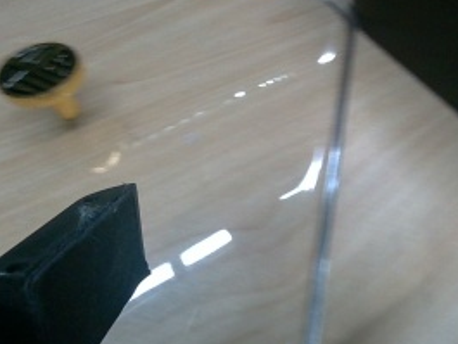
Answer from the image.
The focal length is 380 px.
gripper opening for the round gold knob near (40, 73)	3.1 centimetres
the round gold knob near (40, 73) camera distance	14.9 centimetres
